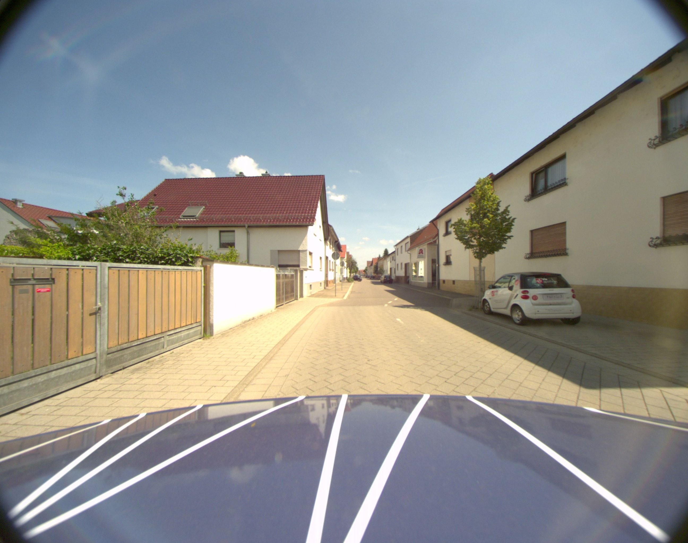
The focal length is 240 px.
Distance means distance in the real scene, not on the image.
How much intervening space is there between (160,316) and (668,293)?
479 inches

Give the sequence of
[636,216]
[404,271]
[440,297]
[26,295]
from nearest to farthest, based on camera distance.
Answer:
[26,295] → [636,216] → [440,297] → [404,271]

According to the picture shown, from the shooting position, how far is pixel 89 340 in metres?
3.33

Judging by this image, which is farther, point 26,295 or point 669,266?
point 669,266

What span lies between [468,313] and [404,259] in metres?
32.5

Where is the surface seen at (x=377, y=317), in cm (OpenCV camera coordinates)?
(115, 157, 873)

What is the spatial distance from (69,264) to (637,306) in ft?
48.6

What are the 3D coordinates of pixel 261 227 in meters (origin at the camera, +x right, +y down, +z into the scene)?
(-5.62, -3.13, 16.26)

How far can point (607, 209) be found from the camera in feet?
26.1

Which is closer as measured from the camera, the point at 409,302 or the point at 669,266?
the point at 669,266

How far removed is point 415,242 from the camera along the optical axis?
32737 millimetres

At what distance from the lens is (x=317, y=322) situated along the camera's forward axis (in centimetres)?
836

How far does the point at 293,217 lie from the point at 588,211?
14.6 meters

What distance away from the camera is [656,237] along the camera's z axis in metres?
6.65

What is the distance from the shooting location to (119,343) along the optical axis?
12.3 ft

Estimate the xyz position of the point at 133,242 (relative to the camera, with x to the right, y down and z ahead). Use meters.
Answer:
(-6.59, -0.99, 7.52)

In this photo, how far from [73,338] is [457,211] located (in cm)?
2150

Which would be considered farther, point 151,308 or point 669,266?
point 669,266

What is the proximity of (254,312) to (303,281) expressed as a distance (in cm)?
707

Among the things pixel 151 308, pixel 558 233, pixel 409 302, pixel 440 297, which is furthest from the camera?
pixel 440 297

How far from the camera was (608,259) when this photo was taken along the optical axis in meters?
7.92

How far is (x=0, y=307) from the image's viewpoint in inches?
98.9

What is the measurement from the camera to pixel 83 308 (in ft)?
10.7
